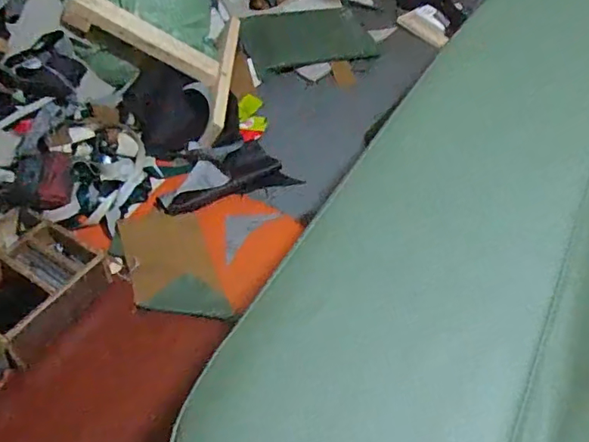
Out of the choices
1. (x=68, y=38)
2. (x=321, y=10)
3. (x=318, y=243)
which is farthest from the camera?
(x=321, y=10)

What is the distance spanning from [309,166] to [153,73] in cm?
41.8

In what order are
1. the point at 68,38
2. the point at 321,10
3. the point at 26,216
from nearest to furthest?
the point at 26,216 < the point at 68,38 < the point at 321,10

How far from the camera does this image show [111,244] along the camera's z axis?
1006mm

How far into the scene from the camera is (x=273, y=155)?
1.207 m

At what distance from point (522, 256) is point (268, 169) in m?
0.772

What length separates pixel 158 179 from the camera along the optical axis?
3.777ft

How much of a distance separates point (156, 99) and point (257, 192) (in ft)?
1.053

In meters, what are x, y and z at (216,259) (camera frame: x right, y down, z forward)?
(-0.154, 0.078, 1.033)

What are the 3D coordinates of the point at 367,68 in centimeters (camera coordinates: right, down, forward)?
(19.9, -41.5, 145.3)

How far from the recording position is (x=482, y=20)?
551mm

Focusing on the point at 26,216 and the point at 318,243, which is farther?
the point at 26,216

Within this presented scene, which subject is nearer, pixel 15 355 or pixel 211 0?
pixel 15 355

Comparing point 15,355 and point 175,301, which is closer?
point 15,355

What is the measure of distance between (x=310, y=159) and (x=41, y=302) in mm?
642

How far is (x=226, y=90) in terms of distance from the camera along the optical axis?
4.067ft

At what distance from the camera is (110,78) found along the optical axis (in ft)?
4.040

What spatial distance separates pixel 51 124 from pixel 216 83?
388 millimetres

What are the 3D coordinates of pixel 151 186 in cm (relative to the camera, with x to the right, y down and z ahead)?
(-30.7, -7.3, 113.3)

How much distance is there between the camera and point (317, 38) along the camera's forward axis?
4.963 feet

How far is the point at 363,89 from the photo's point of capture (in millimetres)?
1389

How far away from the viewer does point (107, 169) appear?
42.74 inches

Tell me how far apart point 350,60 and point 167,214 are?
0.720 meters
